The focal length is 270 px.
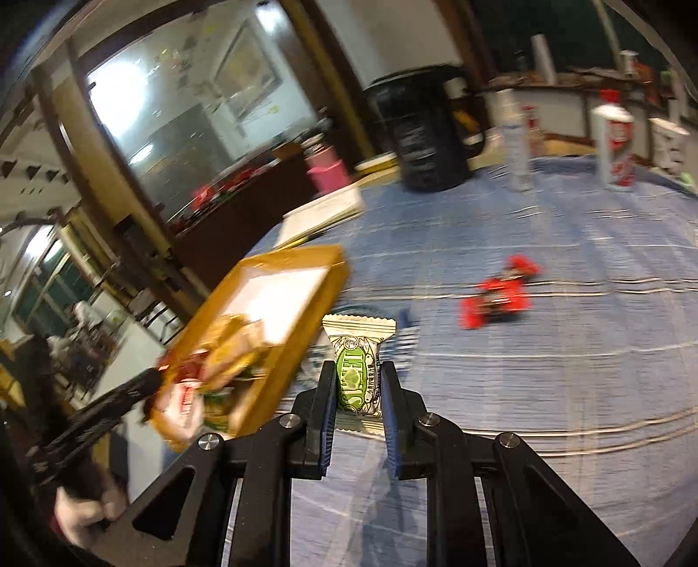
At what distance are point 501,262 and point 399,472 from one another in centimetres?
28.1

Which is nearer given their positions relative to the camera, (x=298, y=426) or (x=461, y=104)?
(x=298, y=426)

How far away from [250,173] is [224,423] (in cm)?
145.8

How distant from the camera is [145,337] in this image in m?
2.56

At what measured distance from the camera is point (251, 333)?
0.34m

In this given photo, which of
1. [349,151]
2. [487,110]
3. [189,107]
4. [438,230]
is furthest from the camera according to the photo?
[349,151]

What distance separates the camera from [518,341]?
205 millimetres

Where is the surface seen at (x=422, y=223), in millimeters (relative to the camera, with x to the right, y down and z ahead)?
(103, -120, 398)

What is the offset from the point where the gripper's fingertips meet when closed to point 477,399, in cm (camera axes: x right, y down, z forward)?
(9.5, 4.3, 5.9)

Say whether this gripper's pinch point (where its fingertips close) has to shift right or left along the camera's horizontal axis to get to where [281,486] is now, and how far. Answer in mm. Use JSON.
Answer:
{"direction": "left", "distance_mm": 19}

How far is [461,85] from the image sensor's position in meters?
1.12

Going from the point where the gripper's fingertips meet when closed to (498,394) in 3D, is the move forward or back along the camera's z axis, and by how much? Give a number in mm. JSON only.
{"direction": "forward", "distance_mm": 53}

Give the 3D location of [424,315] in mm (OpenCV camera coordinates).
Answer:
(71, 17, 270)

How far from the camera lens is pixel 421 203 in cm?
44.5

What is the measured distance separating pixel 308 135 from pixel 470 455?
5.610 feet

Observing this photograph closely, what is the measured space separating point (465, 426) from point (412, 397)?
12.4 cm

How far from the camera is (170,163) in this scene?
1039mm

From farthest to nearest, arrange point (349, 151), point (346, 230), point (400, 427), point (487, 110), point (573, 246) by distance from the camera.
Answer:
point (349, 151)
point (487, 110)
point (346, 230)
point (573, 246)
point (400, 427)

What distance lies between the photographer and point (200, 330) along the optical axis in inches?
15.45

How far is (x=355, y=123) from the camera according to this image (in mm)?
1542

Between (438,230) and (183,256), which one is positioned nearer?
(438,230)

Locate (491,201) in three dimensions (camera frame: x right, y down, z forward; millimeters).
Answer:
(219, -159, 373)

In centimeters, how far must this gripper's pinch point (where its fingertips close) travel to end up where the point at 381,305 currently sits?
18.2

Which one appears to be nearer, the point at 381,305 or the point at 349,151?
the point at 381,305

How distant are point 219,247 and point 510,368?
1.42 meters

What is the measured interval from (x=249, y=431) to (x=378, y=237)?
12.88 inches

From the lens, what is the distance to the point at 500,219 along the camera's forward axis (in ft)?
1.09
